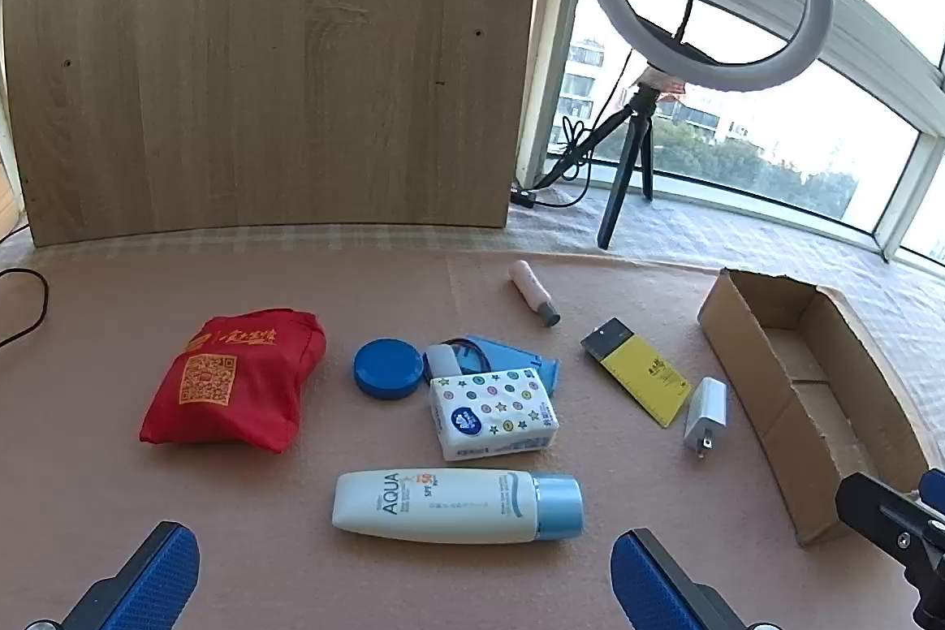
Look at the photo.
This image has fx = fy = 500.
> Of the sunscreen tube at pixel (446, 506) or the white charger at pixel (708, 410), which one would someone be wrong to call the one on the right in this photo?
the sunscreen tube
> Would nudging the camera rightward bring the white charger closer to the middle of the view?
yes
